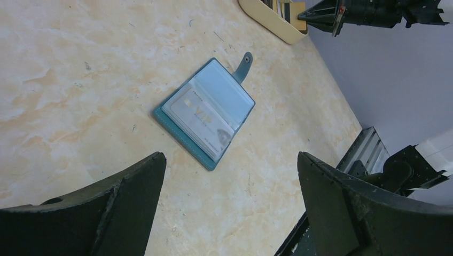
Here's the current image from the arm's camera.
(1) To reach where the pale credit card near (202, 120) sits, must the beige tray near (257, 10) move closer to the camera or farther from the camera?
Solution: closer
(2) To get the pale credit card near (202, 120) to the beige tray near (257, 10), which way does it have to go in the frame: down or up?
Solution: up
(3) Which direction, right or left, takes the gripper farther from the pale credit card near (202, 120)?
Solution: right
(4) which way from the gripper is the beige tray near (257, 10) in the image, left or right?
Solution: right
